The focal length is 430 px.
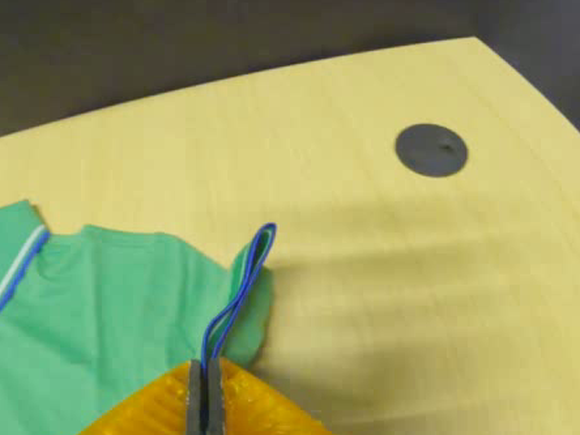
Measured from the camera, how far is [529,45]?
0.359m

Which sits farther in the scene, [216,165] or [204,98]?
[204,98]

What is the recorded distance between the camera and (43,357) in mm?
210

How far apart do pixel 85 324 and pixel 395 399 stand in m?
0.186

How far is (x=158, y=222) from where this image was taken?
277mm

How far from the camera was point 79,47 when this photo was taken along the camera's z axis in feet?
0.919

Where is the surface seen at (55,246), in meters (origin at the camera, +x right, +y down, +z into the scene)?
(-0.167, 0.027, 0.265)

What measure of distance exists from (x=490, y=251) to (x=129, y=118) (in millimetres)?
323

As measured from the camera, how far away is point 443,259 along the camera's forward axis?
9.77 inches

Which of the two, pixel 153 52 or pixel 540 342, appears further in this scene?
pixel 153 52

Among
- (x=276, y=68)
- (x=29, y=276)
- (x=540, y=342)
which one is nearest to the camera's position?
(x=540, y=342)

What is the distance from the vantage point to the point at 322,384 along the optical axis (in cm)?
20.5

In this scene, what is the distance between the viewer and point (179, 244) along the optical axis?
0.861ft

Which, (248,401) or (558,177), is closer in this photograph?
(248,401)

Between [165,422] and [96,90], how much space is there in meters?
0.336

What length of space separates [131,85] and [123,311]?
23.4 centimetres

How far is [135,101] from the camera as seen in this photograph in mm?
366

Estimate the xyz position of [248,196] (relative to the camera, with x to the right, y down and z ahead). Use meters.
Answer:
(-0.028, -0.016, 0.288)

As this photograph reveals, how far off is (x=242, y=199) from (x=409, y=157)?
13.0 centimetres

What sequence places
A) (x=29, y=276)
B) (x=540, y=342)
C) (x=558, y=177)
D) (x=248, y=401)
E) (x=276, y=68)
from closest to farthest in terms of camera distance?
(x=248, y=401) < (x=540, y=342) < (x=29, y=276) < (x=558, y=177) < (x=276, y=68)

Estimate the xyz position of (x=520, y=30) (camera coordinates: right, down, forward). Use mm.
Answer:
(265, -216, 360)

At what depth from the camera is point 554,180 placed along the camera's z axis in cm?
28.0

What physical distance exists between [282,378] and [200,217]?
0.440 ft
